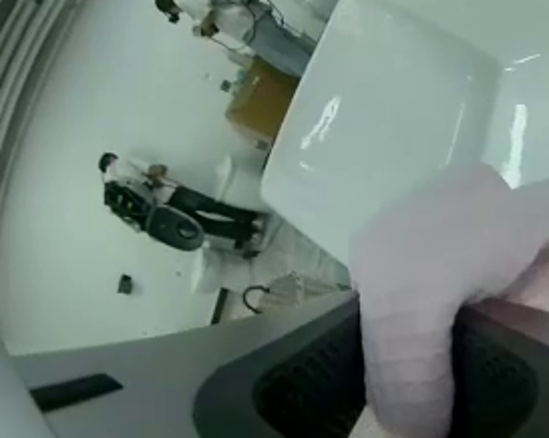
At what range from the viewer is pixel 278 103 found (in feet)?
8.05

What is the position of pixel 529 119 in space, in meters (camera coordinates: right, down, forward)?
(0.598, -0.220, 0.522)

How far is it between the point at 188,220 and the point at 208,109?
4.074ft

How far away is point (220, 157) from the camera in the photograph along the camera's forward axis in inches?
129.96

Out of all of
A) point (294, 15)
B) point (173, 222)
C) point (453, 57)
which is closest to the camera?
point (453, 57)

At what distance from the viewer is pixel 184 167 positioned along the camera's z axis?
3251 mm

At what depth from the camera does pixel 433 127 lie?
0.71 meters

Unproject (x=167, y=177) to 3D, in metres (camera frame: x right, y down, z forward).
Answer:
(-0.979, -0.345, 2.929)

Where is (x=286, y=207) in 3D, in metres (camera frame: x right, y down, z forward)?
(0.028, -0.026, 0.765)

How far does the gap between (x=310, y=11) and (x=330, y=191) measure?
322.5 centimetres

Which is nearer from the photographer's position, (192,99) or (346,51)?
(346,51)

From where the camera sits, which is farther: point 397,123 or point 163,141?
point 163,141

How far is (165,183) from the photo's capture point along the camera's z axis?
270.0cm

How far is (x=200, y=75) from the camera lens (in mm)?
3053

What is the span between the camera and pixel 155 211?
8.324ft

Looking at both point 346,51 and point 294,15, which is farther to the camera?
point 294,15

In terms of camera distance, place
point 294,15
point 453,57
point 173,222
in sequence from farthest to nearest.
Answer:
point 294,15 → point 173,222 → point 453,57

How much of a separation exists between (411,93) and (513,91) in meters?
0.29

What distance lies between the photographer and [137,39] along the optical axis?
2851mm

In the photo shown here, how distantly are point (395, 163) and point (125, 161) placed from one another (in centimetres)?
256.2

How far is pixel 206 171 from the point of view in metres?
3.31

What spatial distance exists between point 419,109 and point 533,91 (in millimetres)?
320

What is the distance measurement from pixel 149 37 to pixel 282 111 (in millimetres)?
1689
